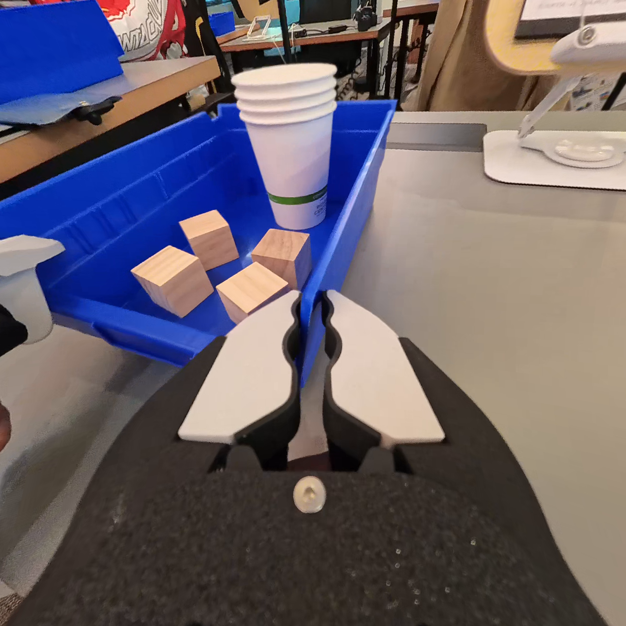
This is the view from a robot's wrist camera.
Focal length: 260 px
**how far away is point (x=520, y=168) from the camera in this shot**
Depth: 13.6 in.

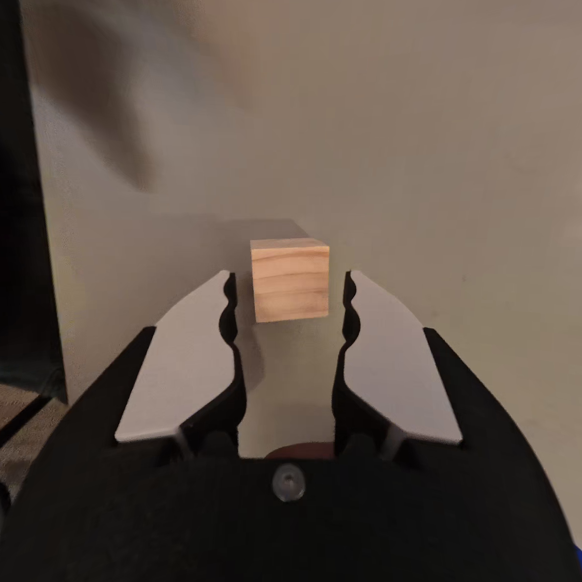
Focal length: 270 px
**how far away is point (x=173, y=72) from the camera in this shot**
Depth: 5.4 in.

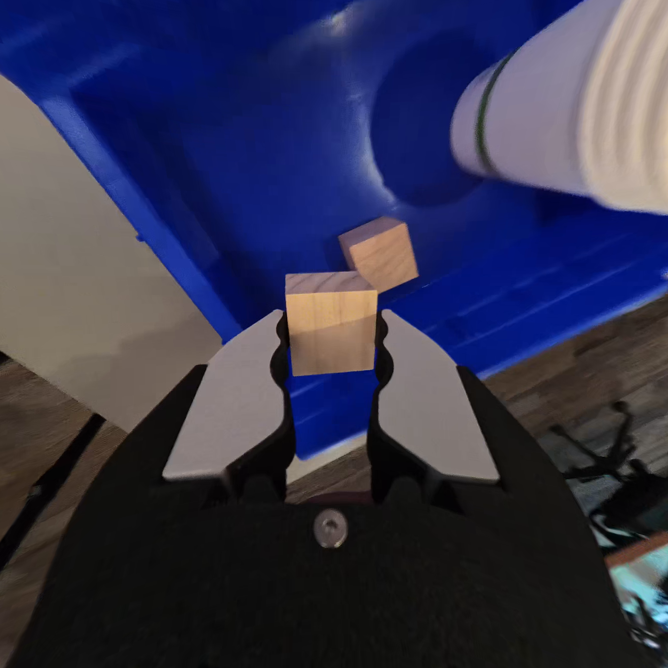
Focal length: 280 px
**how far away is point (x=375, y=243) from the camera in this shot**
Depth: 7.1 in.

